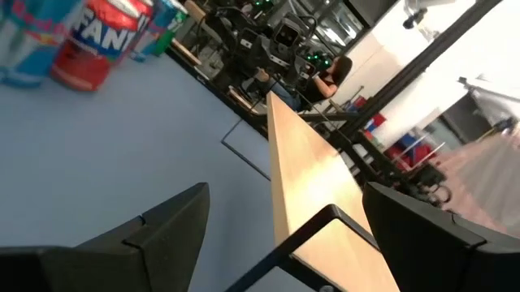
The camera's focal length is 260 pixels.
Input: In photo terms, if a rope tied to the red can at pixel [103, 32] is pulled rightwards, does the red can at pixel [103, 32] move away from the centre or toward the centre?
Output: Toward the centre.
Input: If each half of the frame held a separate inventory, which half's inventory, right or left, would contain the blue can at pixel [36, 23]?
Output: Left.
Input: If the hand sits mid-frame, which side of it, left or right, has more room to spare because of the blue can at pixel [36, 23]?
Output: Right.
